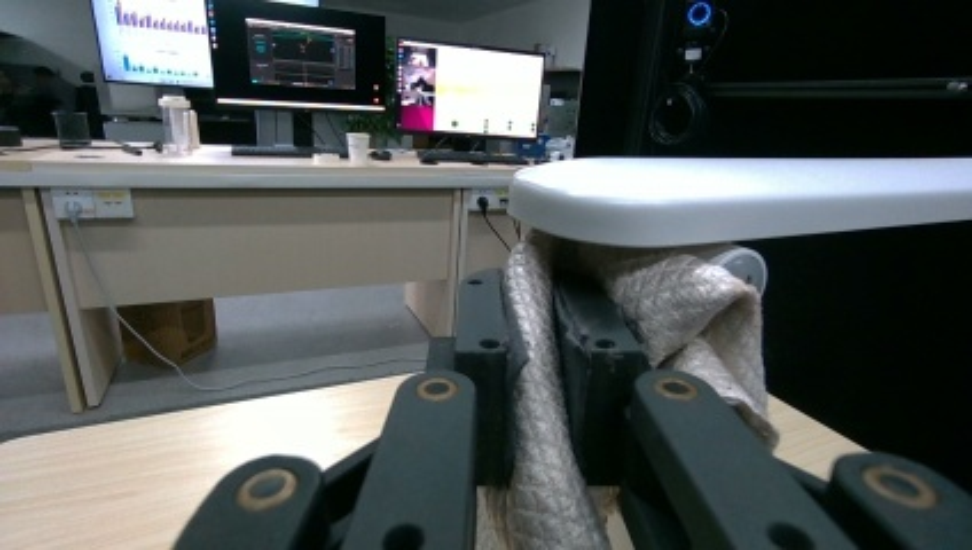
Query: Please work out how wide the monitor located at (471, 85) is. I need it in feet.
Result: 1 foot
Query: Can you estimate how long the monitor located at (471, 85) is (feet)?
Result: 2 feet
